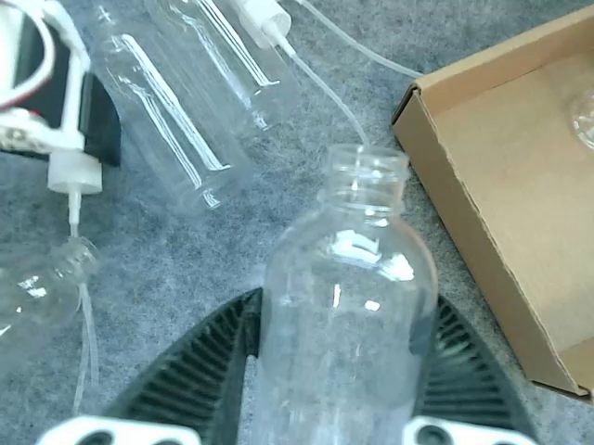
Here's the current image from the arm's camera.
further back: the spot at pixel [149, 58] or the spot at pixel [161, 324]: The spot at pixel [149, 58].
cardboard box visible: Yep.
